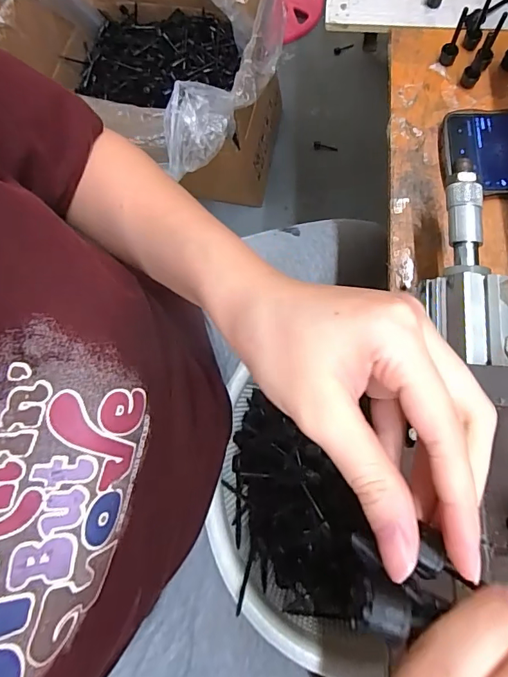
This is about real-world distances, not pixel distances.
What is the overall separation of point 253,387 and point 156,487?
0.268 metres

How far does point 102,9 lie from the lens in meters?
0.876

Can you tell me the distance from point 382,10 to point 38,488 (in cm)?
44.4

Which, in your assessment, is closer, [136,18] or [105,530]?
[105,530]

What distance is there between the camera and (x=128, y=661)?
475 millimetres

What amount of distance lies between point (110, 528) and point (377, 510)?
0.132m

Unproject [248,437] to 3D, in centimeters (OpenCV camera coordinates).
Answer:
(0.2, 9.8, 55.0)

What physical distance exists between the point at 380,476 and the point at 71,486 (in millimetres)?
134

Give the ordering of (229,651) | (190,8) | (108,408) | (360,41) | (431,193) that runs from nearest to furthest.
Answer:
1. (108,408)
2. (431,193)
3. (229,651)
4. (190,8)
5. (360,41)

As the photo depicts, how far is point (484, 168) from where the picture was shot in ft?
1.026

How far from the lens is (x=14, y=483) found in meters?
0.213

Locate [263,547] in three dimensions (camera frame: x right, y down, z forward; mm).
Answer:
(20, 204, 543)

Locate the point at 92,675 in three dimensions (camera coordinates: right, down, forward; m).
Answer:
(-0.069, 0.146, 0.269)

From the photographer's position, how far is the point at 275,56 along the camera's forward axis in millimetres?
684

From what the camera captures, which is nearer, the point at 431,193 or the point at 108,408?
the point at 108,408

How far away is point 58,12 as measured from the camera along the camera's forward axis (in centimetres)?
78.6

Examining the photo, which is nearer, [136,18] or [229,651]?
[229,651]

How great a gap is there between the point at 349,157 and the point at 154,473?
3.290 feet

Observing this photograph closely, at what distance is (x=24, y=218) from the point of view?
0.619 feet

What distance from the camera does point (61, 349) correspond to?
215mm

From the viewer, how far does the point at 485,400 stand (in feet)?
0.557

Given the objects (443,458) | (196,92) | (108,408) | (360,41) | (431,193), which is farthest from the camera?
(360,41)

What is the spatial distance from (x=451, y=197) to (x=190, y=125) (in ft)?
1.560
